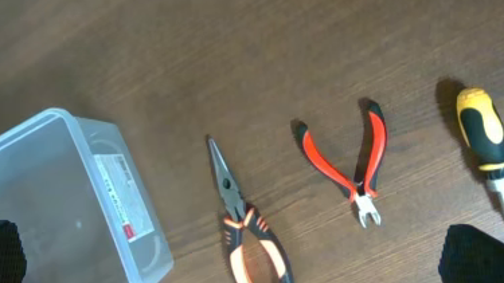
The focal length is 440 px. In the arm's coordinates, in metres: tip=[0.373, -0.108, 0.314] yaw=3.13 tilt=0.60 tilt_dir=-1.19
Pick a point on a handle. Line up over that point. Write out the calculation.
Handle: pixel (481, 125)
Spot straight below the gripper: (321, 165)
Error right in the picture ≈ 0.129 m
Error up in the picture ≈ 0.033 m
Picture right, in the arm's axes = (cos(yaw), sin(yaw)) = (cos(3.13), sin(3.13)) = (-1.000, 0.012)
Picture up, in the arm's axes = (-sin(yaw), cos(yaw)) = (-0.012, -1.000)
Move = error right × picture right + error up × picture up = 0.129 × (-1.000, 0.012) + 0.033 × (-0.012, -1.000) = (-0.129, -0.031) m
New position = tip + move = (0.373, -0.108) + (-0.129, -0.031) = (0.244, -0.139) m
Length of the move = √((-0.129)² + (-0.031)²) = 0.133 m
Lined up before moving (within 0.02 m)? 0.133 ≥ 0.02, so no
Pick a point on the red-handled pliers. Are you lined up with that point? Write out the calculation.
Red-handled pliers: pixel (359, 188)
Spot straight below the gripper: (321, 165)
Error right in the picture ≈ 0.032 m
Error up in the picture ≈ -0.021 m
Picture right, in the arm's axes = (cos(yaw), sin(yaw)) = (cos(3.13), sin(3.13)) = (-1.000, 0.012)
Picture up, in the arm's axes = (-sin(yaw), cos(yaw)) = (-0.012, -1.000)
Move = error right × picture right + error up × picture up = 0.032 × (-1.000, 0.012) + (-0.021) × (-0.012, -1.000) = (-0.032, 0.021) m
New position = tip + move = (0.373, -0.108) + (-0.032, 0.021) = (0.341, -0.087) m
Length of the move = √((-0.032)² + 0.021²) = 0.038 m
Lined up (within 0.02 m)? 0.038 ≥ 0.02, so no
